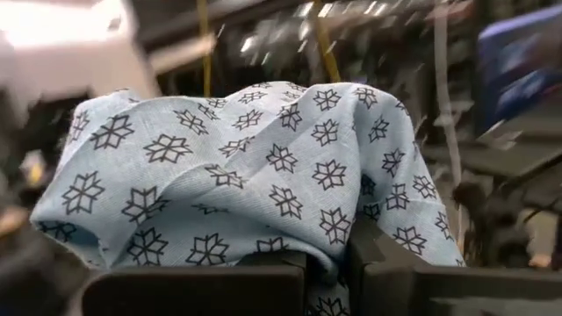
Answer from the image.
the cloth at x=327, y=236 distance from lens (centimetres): 7
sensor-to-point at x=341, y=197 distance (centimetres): 8
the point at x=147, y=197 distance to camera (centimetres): 7
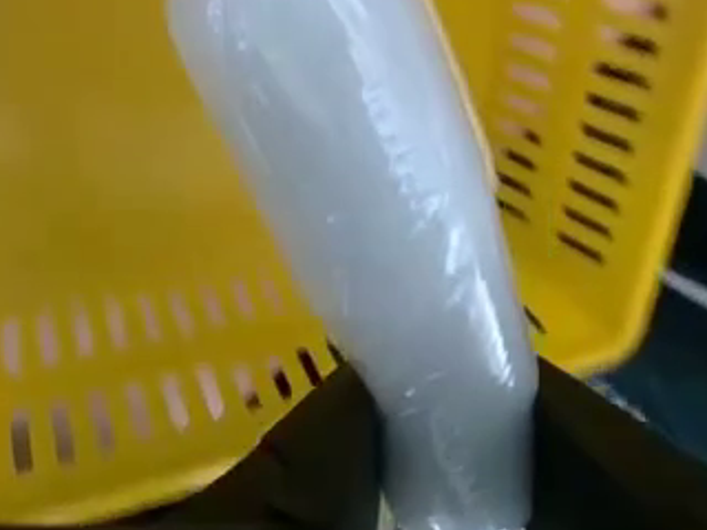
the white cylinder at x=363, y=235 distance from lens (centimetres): 8
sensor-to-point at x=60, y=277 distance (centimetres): 18
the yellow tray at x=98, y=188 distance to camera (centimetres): 18
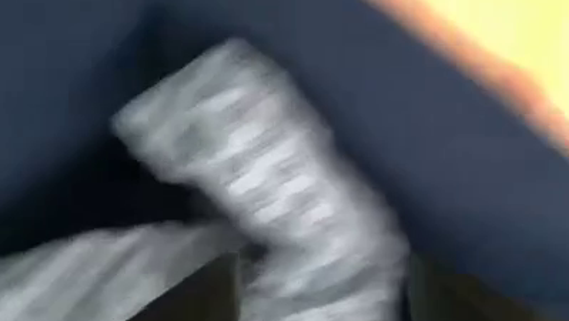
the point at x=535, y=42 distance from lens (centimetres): 51
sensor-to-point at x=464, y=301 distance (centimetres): 8
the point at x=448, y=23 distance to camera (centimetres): 49
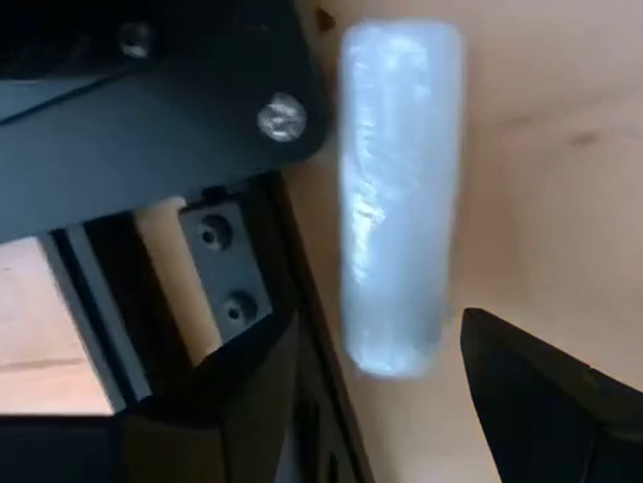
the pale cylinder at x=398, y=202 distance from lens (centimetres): 11
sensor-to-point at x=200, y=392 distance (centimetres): 7
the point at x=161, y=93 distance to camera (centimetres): 11
